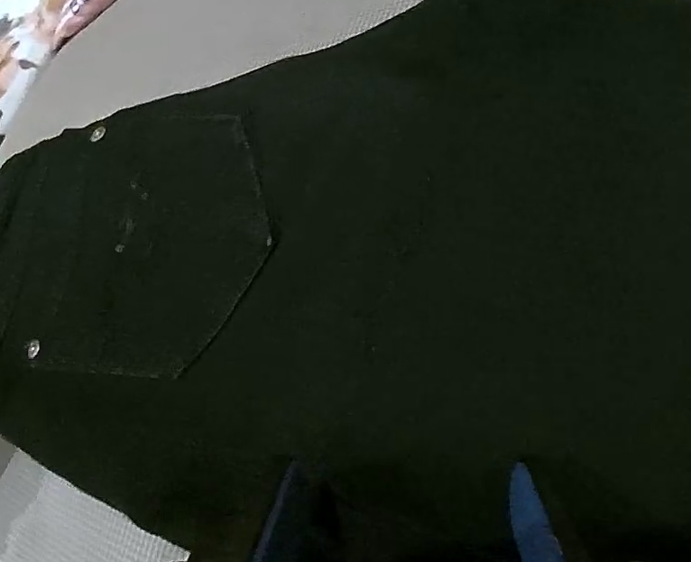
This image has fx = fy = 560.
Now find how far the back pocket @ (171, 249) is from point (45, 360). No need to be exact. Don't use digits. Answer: Eighty-six millimetres
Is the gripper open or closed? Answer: Open
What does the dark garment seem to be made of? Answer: Woven fabric, perhaps denim
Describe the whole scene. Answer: A very dark pair of pants lies spread over a pale, textured surface and fills most of the view. A pointed pocket with small metal rivets at its corners is on the left. Two bluish gripper tips show at the bottom edge, and a bit of something patterned is in the top left corner.
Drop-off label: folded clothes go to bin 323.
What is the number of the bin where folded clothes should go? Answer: Folded clothes should go to bin 323.
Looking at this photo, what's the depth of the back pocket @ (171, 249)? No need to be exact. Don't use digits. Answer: Two hundred fifteen millimetres
